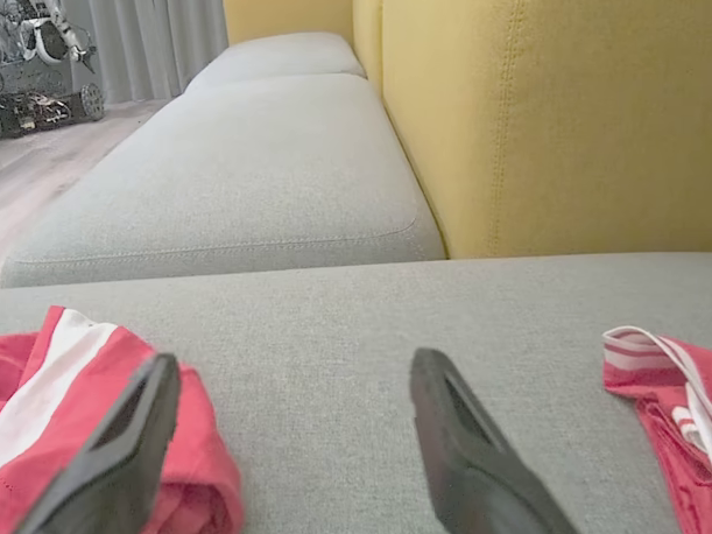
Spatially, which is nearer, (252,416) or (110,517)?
(110,517)

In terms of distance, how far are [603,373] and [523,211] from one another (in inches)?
11.40

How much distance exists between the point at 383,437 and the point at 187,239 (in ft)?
1.460

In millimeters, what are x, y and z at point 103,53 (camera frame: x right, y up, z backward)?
(-1580, 1338, -3549)

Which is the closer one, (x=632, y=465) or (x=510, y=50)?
(x=632, y=465)

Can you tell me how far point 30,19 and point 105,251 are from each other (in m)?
3.120

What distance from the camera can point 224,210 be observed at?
2.309 ft

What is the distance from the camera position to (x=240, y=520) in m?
0.227

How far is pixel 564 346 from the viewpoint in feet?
1.215

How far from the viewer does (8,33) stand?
124.30 inches

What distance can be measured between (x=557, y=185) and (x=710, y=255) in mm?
143

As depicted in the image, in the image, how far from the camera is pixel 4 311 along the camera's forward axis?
0.456m

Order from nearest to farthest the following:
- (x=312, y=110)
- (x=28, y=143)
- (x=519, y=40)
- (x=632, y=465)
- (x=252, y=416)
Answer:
(x=632, y=465), (x=252, y=416), (x=519, y=40), (x=312, y=110), (x=28, y=143)

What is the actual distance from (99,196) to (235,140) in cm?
26.4

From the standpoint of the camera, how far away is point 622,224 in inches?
23.84

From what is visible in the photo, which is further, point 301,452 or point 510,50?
point 510,50

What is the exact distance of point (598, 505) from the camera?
261 mm

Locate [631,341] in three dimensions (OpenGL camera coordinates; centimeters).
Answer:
(14.5, -4.0, -32.2)

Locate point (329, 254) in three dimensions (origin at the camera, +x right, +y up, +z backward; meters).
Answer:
(-0.032, 0.013, -0.663)

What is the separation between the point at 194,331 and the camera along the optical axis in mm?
399

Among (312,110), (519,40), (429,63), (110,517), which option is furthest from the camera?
(312,110)

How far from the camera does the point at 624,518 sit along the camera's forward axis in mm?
255

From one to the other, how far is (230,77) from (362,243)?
133.4cm
